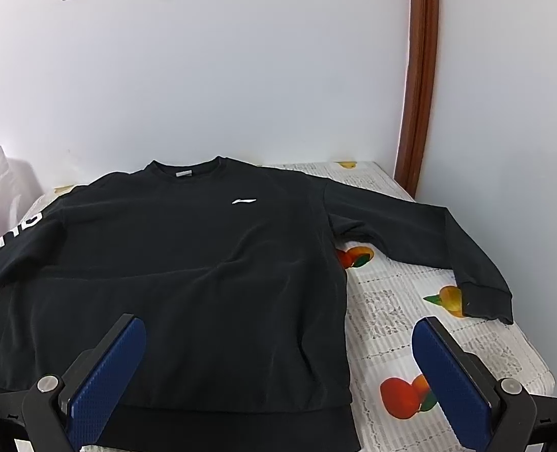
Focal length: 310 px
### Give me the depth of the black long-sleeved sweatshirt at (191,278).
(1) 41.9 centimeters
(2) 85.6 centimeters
1

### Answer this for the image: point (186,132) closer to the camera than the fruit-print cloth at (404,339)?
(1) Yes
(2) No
2

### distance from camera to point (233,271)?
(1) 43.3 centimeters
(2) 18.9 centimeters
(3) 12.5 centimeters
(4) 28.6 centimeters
1

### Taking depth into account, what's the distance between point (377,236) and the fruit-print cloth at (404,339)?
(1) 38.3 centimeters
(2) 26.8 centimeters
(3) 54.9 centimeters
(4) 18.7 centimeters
4

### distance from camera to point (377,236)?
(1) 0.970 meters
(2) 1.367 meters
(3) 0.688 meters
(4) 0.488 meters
4

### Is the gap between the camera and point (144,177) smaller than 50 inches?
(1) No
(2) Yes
2

